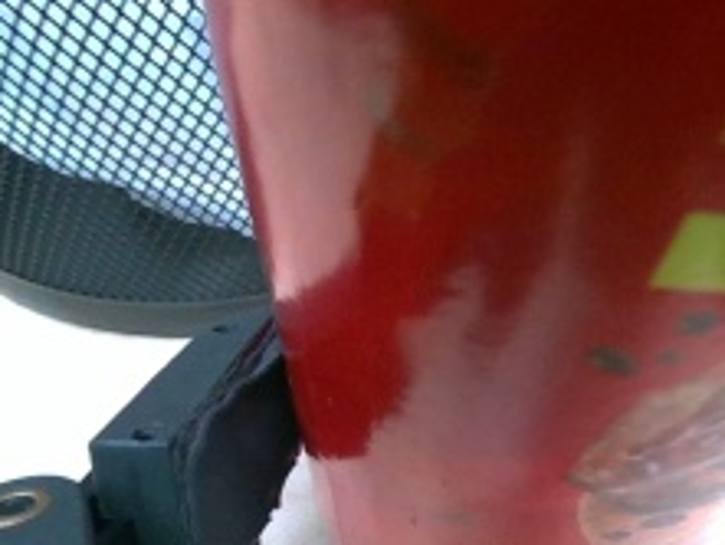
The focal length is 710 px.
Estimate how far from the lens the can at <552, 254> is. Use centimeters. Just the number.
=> 4.2
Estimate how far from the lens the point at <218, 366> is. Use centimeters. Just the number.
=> 8.5
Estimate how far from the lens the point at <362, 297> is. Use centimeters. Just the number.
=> 5.3
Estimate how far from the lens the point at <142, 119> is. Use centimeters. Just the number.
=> 14.9
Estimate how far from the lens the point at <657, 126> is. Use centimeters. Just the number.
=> 3.5
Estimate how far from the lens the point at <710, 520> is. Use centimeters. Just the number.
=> 6.6
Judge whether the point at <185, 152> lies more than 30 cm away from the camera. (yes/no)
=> No.
